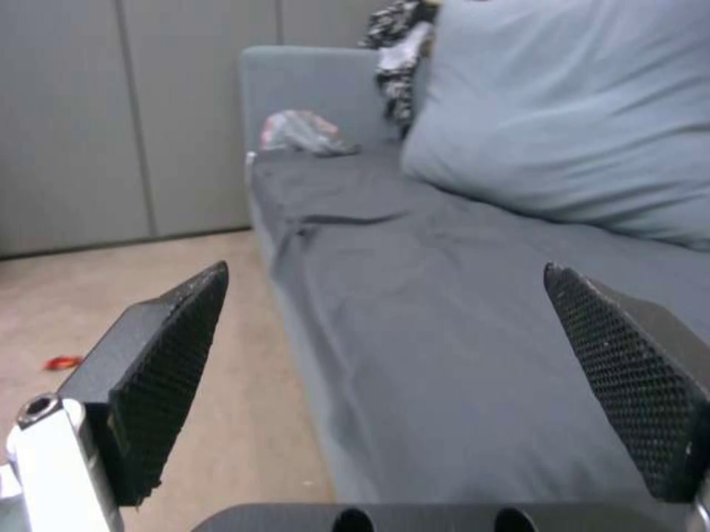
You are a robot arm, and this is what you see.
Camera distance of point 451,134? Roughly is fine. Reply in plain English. Roughly 0.9 m from the viewpoint.
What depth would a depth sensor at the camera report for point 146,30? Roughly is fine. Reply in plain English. 1.2 m, roughly.
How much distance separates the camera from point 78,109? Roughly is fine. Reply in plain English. Roughly 1.2 m.
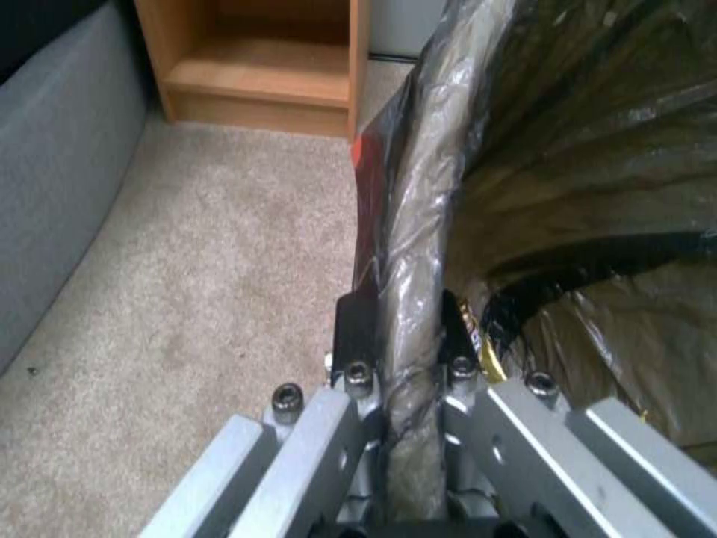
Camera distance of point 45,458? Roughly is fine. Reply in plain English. Roughly 0.4 m from the viewpoint.
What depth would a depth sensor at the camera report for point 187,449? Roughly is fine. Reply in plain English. 0.4 m, roughly.
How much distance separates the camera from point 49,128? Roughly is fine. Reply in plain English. Roughly 0.5 m.
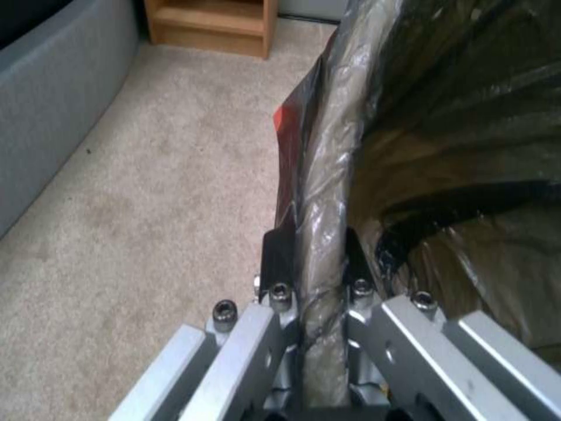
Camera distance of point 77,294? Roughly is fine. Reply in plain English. Roughly 0.5 m from the viewpoint.
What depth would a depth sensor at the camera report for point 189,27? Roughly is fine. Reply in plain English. 0.9 m, roughly.
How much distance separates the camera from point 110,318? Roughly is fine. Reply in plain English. Roughly 0.4 m.
